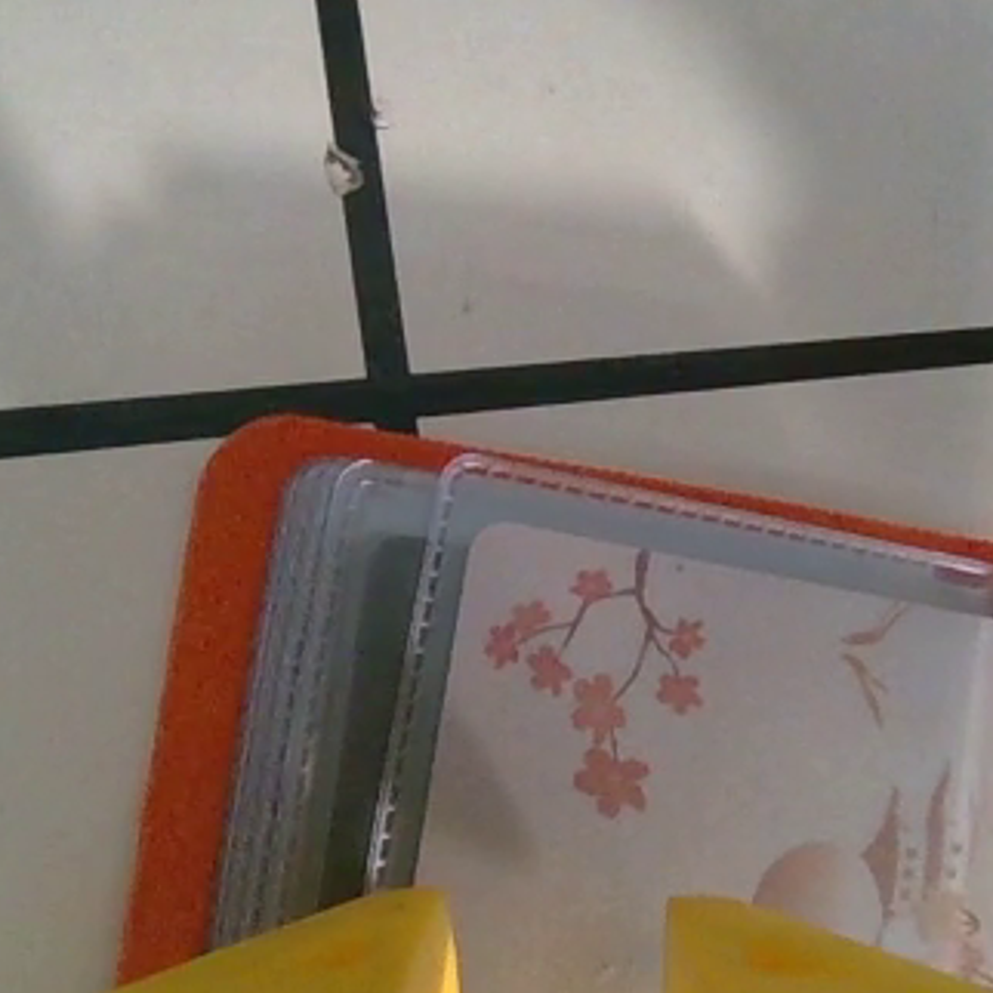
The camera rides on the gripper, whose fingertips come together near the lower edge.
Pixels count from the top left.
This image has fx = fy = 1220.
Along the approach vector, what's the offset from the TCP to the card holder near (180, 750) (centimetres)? 1.0 cm or so.
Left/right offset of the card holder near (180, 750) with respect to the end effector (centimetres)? My estimate is 3.0 cm to the left.
